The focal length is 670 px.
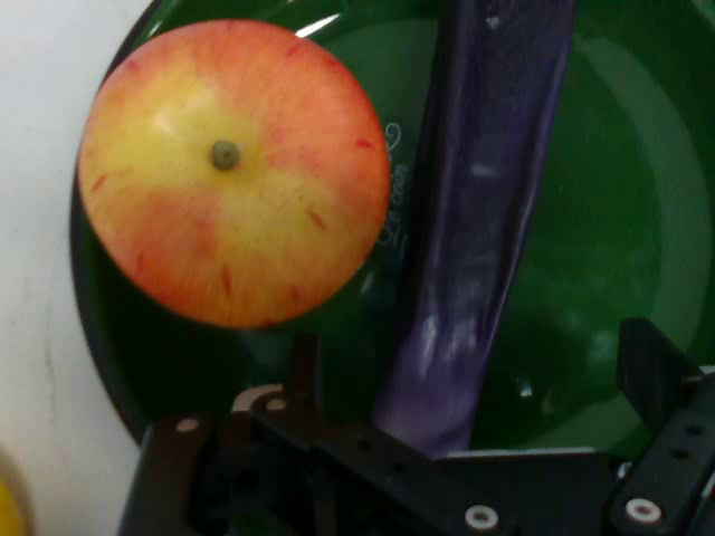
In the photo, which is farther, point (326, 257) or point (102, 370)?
point (102, 370)

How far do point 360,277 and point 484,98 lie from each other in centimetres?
7.3

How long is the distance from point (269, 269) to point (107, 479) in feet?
0.35

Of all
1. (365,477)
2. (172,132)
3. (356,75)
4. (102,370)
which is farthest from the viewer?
(356,75)

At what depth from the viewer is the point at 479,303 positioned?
0.18 metres

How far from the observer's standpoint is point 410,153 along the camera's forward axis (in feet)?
0.77

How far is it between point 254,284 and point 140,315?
0.06 meters

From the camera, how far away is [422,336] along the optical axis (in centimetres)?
18.3

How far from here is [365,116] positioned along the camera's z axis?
178 millimetres

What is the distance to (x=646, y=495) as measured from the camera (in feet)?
0.32

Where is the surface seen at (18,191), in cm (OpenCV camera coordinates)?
(-12.0, -2.7, 24.2)

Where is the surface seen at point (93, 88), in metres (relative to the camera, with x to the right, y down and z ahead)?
(-0.096, -0.065, 0.247)

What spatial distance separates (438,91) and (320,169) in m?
0.05

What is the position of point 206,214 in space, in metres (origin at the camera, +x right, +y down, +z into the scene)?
(-0.037, -0.013, 0.166)

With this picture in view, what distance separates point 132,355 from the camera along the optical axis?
0.21 m

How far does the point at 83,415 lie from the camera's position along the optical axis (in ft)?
0.75

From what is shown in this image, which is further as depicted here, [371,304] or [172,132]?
[371,304]

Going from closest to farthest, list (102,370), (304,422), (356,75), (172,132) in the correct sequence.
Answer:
(304,422) → (172,132) → (102,370) → (356,75)

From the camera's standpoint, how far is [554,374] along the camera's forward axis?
0.22 metres

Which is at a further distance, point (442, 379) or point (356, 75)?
point (356, 75)

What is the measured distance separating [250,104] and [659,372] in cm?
11.7

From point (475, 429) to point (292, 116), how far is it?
0.12 m

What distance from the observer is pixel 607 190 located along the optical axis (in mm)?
232
